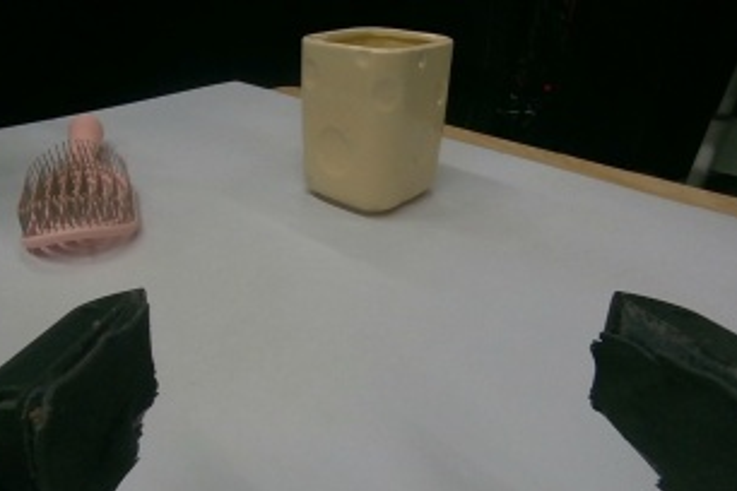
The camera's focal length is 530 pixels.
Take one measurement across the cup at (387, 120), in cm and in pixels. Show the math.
Real size: about 9.3 cm
Edge pixels: (304, 120), (441, 120)
Size in the image = 441 - 304 = 137 px
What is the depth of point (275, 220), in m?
0.364
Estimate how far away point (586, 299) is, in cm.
28.5
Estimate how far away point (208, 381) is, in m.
0.233
